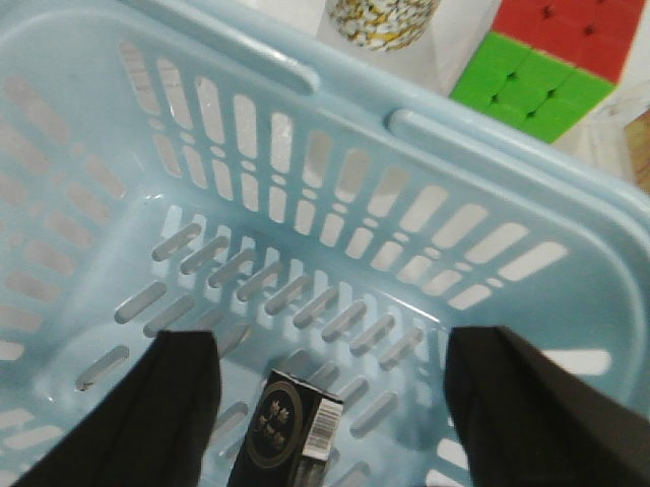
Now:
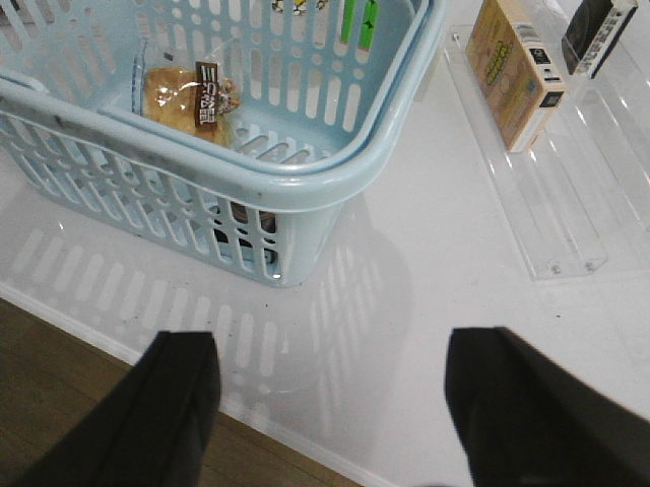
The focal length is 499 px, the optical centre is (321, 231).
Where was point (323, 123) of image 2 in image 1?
[421, 292]
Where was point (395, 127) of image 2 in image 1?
out of view
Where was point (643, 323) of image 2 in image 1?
out of view
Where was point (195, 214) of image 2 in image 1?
out of view
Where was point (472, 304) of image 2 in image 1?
out of view
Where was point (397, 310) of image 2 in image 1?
out of view
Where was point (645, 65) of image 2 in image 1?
out of view
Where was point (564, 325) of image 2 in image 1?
out of view
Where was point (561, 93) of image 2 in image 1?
out of view
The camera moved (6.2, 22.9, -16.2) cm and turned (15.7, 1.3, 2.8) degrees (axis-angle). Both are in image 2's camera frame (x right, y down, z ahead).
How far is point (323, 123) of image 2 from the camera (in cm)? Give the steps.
Match in image 1: (421, 292)
Lens distortion: small
With the camera's turn undone = (421, 292) rotated by (-15.7, -1.3, -2.8) degrees = (423, 433)
Disparity in y = 433 − 123 = 310 px
Pixels from centre = 433 − 231 = 202 px
Depth = (focal length × move down − pixels from centre × move ahead) ÷ disparity = (499 × 22.9 − 202 × (-16.2)) ÷ 310 = (11427.1 − (-3272.4)) ÷ 310 = 14699.5 ÷ 310 = 47.4 cm
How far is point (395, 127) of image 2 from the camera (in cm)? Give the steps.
Match in image 1: out of view, so can't triangulate
Depth ≈ 26.9 cm
